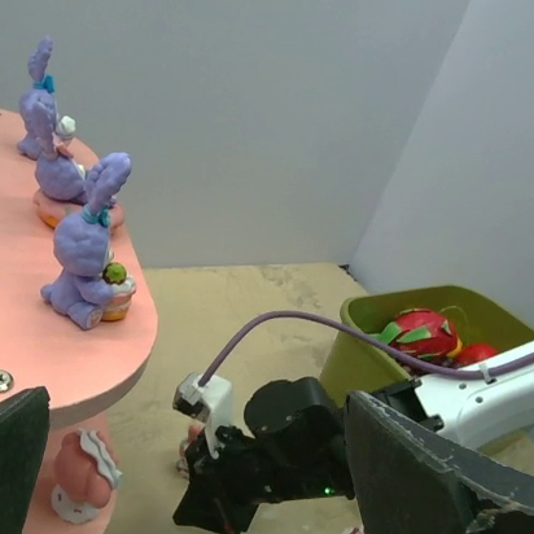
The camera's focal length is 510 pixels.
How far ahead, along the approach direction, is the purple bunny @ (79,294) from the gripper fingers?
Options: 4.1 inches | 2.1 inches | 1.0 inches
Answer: 4.1 inches
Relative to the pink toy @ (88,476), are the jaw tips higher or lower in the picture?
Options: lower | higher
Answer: higher
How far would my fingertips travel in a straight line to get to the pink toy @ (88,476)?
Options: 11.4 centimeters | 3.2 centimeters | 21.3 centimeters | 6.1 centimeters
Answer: 21.3 centimeters
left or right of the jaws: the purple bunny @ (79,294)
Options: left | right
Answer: left
